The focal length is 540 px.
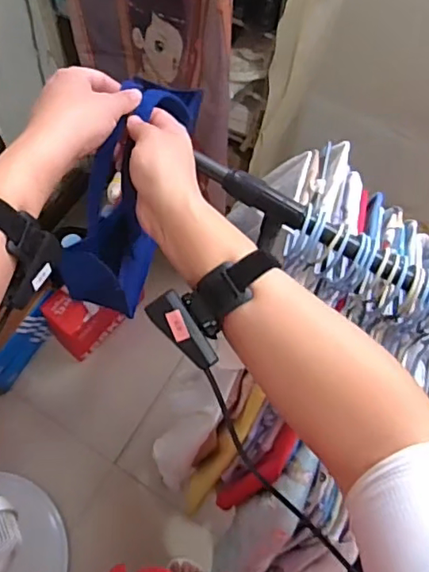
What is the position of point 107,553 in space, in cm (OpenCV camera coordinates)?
(-30.1, 71.8, 150.4)

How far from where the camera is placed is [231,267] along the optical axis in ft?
1.402

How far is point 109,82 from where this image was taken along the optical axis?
517mm

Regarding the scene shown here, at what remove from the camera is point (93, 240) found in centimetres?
67.5

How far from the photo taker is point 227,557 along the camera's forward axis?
77.7 centimetres

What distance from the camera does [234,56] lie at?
46.74 inches

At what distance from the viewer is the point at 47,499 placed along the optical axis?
1.480 meters

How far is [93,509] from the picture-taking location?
1.558 m

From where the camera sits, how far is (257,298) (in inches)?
16.48

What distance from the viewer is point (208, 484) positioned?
75.1 centimetres

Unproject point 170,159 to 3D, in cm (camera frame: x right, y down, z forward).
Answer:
(-4.0, -10.9, 45.2)
